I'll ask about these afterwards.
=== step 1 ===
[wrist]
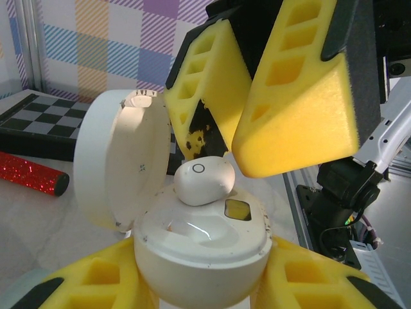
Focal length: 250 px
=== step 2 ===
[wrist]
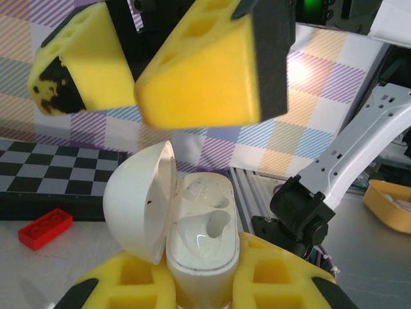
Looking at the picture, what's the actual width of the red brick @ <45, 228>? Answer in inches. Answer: About 1.5 inches
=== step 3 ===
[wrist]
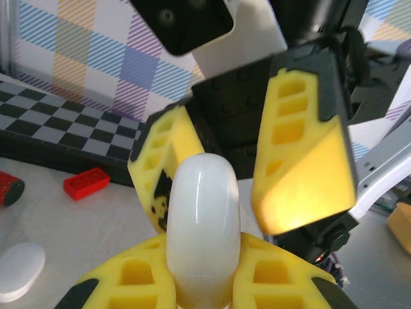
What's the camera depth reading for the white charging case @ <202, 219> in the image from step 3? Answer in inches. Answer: About 2.5 inches
